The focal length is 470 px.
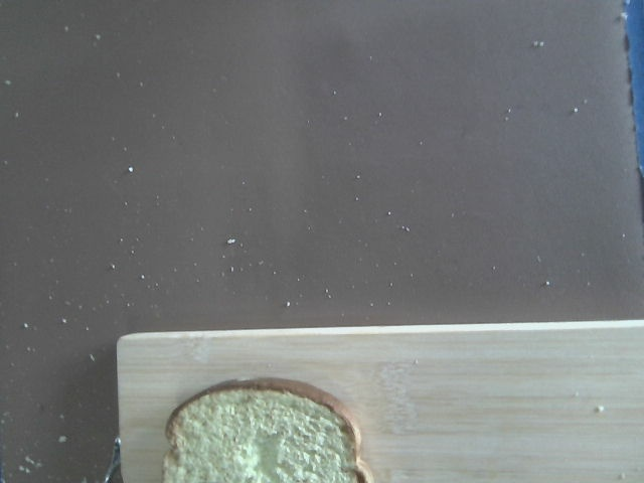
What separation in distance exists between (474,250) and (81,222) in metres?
0.245

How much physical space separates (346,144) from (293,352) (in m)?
0.123

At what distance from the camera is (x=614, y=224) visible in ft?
0.821

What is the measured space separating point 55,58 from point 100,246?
0.127 metres

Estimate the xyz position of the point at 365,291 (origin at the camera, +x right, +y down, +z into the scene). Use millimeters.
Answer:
(25, 30, 270)

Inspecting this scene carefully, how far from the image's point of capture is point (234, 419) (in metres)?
0.240

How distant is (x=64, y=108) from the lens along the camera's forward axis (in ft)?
0.993

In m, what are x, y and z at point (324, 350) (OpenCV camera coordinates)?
(0.001, 0.060, 0.251)

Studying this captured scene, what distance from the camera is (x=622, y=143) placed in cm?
25.0

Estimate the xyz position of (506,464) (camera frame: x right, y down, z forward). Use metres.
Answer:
(0.093, 0.114, 0.235)

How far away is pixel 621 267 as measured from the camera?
249 millimetres

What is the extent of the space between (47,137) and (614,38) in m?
0.345

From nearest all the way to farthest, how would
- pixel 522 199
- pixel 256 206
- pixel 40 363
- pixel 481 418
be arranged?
1. pixel 481 418
2. pixel 522 199
3. pixel 256 206
4. pixel 40 363

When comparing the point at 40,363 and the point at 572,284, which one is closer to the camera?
the point at 572,284

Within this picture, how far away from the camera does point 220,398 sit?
0.792 feet

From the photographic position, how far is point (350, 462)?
23.1 centimetres

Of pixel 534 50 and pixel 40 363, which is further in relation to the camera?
pixel 40 363

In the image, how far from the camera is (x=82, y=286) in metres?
0.299

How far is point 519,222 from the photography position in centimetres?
25.8

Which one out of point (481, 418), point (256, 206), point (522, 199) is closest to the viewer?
point (481, 418)

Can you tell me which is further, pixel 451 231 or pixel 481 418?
pixel 451 231

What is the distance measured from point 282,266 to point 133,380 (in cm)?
10.7
